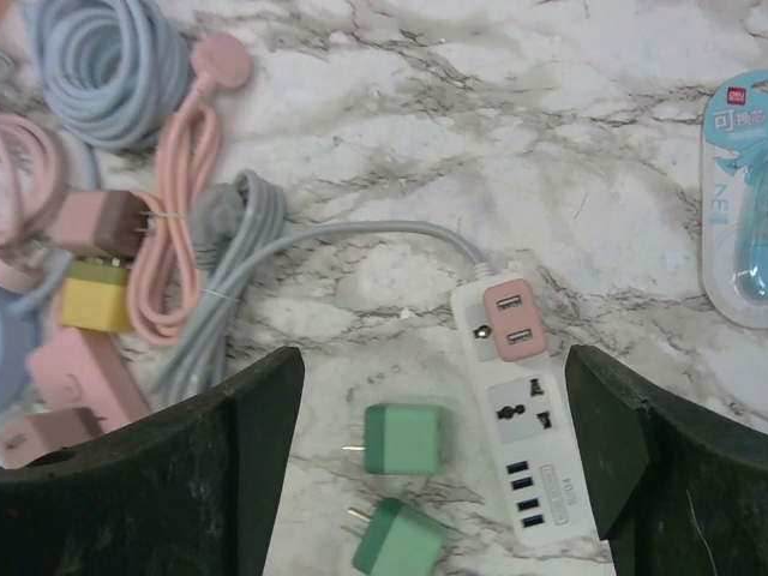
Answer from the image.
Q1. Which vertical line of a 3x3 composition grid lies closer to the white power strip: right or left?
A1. right

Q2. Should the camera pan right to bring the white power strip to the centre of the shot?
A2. yes

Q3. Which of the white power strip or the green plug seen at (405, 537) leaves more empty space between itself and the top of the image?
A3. the green plug

